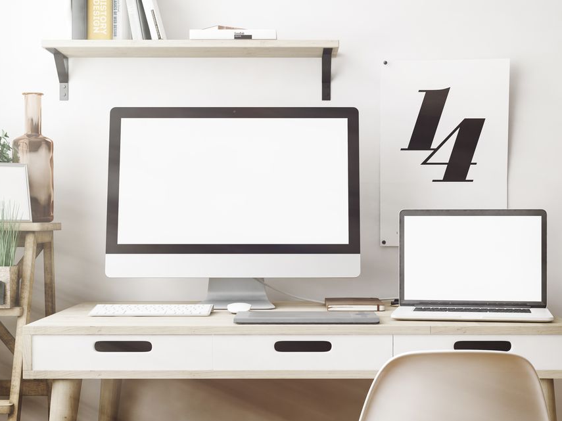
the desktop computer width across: 0.63 m
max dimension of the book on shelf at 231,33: 0.23 m
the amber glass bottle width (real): 0.10 m
